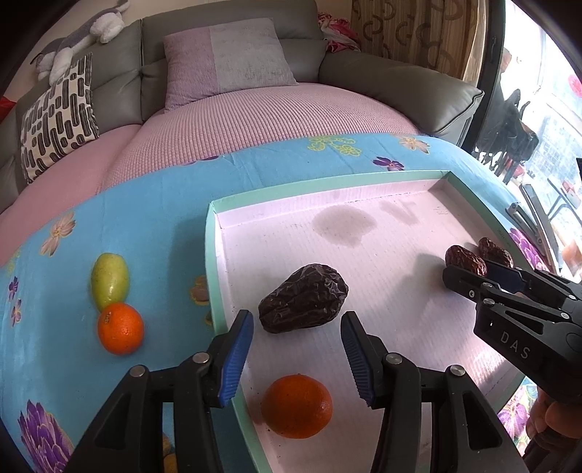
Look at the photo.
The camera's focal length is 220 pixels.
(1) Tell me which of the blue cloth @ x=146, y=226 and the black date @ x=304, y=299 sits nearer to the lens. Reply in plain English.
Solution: The nearer to the camera, of the blue cloth @ x=146, y=226 and the black date @ x=304, y=299, is the black date.
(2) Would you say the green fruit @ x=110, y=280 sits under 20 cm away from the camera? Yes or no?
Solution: yes
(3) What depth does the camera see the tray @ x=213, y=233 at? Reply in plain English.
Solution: From the lens, the tray @ x=213, y=233 is about 15.5 cm away.
